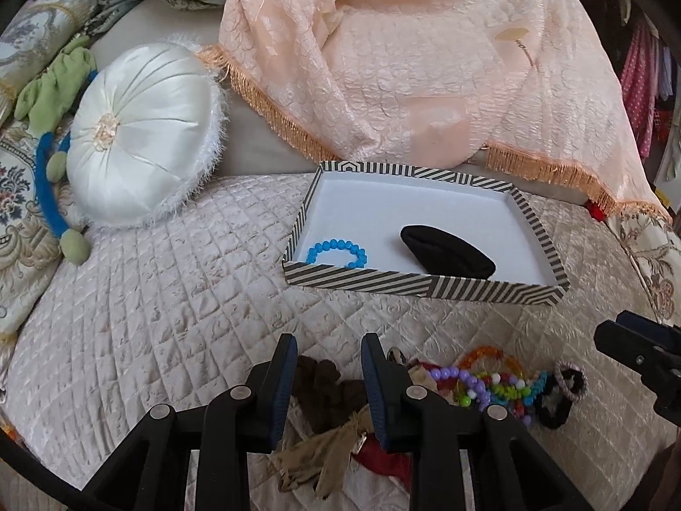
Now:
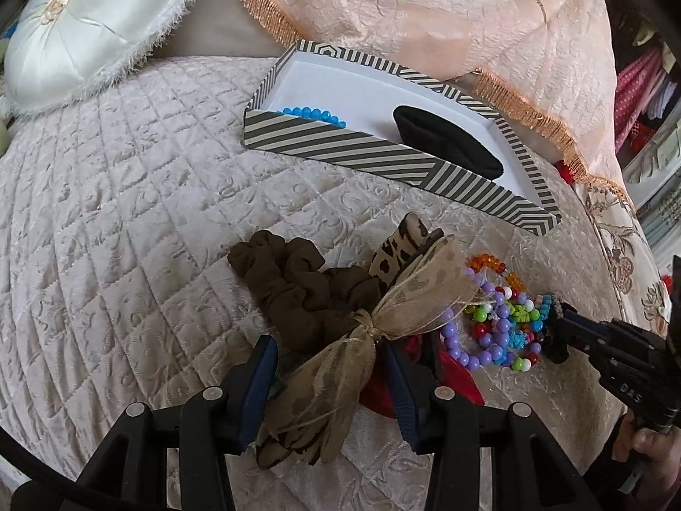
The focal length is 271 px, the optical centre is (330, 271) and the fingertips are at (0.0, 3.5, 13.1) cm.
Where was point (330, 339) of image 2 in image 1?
[331, 427]
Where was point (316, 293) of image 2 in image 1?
[331, 398]
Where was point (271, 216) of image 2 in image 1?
[309, 341]
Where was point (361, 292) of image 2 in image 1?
[360, 399]
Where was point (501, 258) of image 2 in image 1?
[502, 344]
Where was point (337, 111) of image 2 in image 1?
[357, 238]
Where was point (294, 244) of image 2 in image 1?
[320, 366]
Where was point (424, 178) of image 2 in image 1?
[428, 291]
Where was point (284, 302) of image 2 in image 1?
[311, 403]
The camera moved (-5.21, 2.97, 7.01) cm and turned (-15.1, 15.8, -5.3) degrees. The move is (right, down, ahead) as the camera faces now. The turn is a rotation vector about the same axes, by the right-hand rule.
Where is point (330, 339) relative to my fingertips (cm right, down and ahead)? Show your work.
Same point in image 1: (331, 427)
Lens distortion: noticeable, but triangulation still works here
With the camera's turn undone = (331, 427) rotated by (15.1, -15.8, 5.3) degrees = (247, 343)
Shift in x = 247 − 330 = -83 px
Pixels from centre = 247 − 330 = -83 px
Depth = (focal length × move right − pixels from centre × move ahead) / shift = (271 × (-5.21) − (-83) × 7.01) / (-83) = (-1411.91 − (-581.83)) / (-83) = -830.08 / (-83) = 10.0 cm
Right of the camera = (x − centre x) × depth / focal length = (330 − 330) × 10.0 / 271 = 0.0 cm
Down from the camera = (y − centre y) × depth / focal length = (339 − 271) × 10.0 / 271 = 2.5 cm
Offset = (right, down, depth) − fingertips = (0.0, 2.5, 10.0) − (0.0, 3.5, 13.1) = (0.0, -1.0, -3.1) cm
Between the fingers? maybe
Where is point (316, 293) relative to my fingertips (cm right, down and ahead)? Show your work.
Same point in image 1: (331, 398)
Lens distortion: small
With the camera's turn undone = (331, 398) rotated by (15.1, -15.8, 5.3) degrees = (249, 318)
Shift in x = 249 − 316 = -67 px
Pixels from centre = 249 − 330 = -81 px
Depth = (focal length × move right − pixels from centre × move ahead) / shift = (271 × (-5.21) − (-81) × 7.01) / (-67) = (-1411.91 − (-567.81)) / (-67) = -844.1 / (-67) = 12.6 cm
Right of the camera = (x − centre x) × depth / focal length = (316 − 330) × 12.6 / 271 = -0.7 cm
Down from the camera = (y − centre y) × depth / focal length = (293 − 271) × 12.6 / 271 = 1.0 cm
Offset = (right, down, depth) − fingertips = (-0.7, 1.0, 12.6) − (0.0, 3.5, 13.1) = (-0.7, -2.5, -0.5) cm
Between the fingers? no
